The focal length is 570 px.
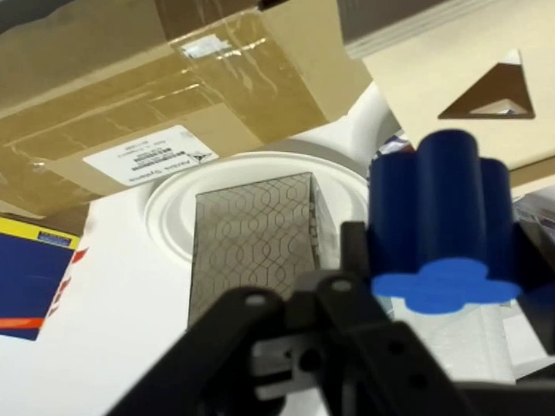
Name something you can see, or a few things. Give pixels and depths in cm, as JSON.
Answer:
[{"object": "blue block", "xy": [446, 197], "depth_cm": 14.4}]

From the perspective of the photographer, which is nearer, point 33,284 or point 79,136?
point 79,136

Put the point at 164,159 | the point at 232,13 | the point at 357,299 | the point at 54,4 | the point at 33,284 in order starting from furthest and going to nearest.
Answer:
the point at 33,284 > the point at 164,159 > the point at 54,4 > the point at 232,13 > the point at 357,299

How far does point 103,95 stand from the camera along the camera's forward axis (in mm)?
329

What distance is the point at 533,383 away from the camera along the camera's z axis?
9.6 cm

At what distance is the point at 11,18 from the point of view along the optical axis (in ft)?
1.202

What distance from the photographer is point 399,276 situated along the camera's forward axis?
14.4 cm

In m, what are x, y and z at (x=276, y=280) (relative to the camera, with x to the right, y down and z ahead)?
(0.000, 0.056, 0.441)

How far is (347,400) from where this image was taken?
0.349 ft

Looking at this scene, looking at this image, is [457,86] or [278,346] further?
[457,86]

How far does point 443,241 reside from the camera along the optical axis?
0.138 meters

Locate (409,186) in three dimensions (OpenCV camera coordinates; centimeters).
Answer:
(3.7, -0.6, 15.4)

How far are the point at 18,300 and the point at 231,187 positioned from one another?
24.5cm

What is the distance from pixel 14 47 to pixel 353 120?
0.235 meters

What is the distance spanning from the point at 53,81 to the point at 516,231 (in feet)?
0.860

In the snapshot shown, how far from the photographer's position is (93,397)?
95.8cm

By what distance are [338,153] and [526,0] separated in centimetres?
27.6

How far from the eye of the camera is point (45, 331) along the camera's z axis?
2.415 ft
